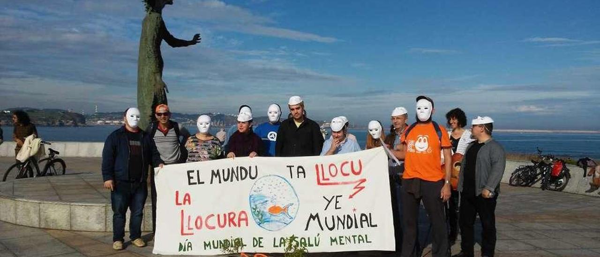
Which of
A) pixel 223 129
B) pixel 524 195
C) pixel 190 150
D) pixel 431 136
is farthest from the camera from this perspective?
pixel 524 195

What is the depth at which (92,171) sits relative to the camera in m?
13.8

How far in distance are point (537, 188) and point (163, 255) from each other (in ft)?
38.2

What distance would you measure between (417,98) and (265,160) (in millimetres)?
1891

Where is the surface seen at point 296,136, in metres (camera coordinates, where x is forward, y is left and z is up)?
(5.95, 0.04, -0.10)

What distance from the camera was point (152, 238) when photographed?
638 cm

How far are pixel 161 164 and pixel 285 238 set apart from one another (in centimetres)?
173

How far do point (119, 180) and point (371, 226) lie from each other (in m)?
3.00

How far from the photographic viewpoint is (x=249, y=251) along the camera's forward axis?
532 cm

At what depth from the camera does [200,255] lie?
549 centimetres

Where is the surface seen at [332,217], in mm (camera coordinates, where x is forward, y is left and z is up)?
(5359, -362, -1007)

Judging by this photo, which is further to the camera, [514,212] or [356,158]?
[514,212]

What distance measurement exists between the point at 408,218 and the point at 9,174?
11.8 metres

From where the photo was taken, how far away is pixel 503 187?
1380 cm

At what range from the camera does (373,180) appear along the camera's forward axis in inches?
213

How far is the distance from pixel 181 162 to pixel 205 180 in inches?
24.6

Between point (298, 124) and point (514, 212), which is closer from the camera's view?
point (298, 124)

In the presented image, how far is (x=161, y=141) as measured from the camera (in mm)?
5926

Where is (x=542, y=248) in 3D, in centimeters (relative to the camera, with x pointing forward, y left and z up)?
(636, -325, -161)

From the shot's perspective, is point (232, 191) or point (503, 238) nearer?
point (232, 191)

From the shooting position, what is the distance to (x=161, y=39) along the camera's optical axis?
28.9 ft

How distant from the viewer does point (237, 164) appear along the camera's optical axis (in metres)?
5.54

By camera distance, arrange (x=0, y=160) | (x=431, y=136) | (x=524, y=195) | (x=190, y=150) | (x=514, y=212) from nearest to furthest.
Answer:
1. (x=431, y=136)
2. (x=190, y=150)
3. (x=514, y=212)
4. (x=524, y=195)
5. (x=0, y=160)
